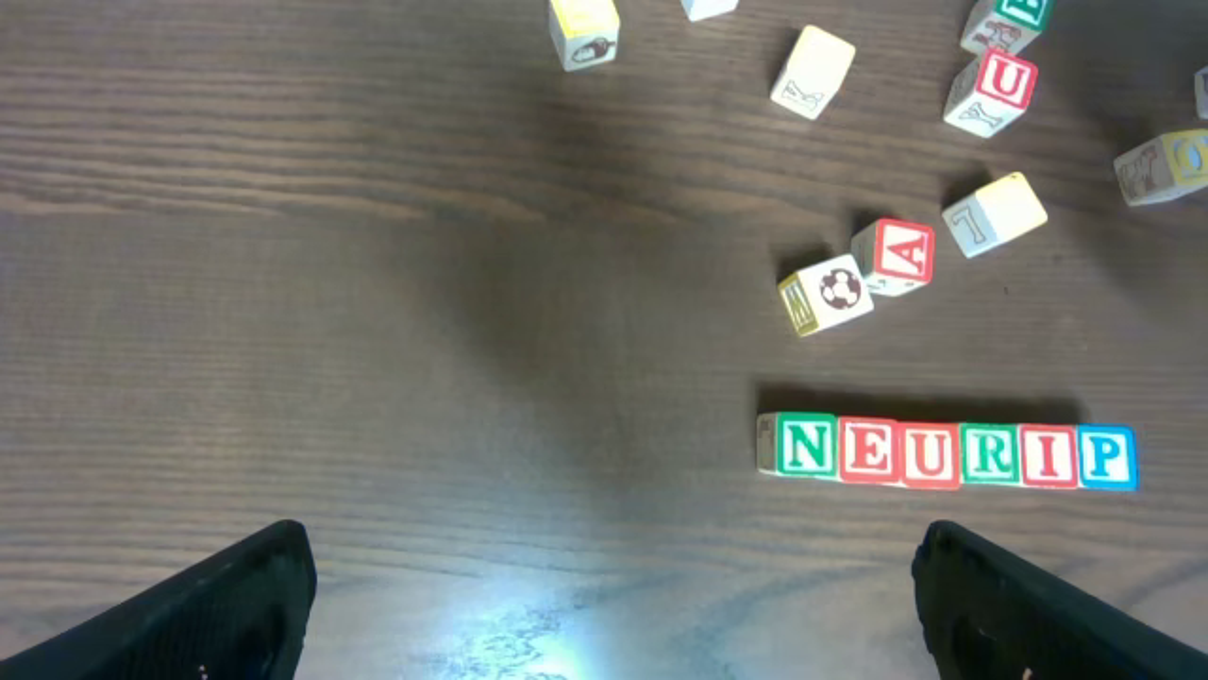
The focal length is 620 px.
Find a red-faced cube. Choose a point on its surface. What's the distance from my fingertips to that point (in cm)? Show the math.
Where the fingertips would meet: pixel (602, 558), depth ≈ 9.5 cm
Red-faced cube: pixel (895, 244), depth ≈ 30.5 cm
Ahead = object depth − fingertip depth = 30.5 − 9.5 = 21.0 cm
Right of the fingertips ≈ 14.4 cm
Down from the fingertips ≈ -8.2 cm
Distance = √(ahead² + right² + down²) = √(21.0² + 14.4² + (-8.2)²) = 26.8 cm
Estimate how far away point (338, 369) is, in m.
0.305
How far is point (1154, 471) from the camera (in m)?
0.327
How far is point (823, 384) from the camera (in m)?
0.322
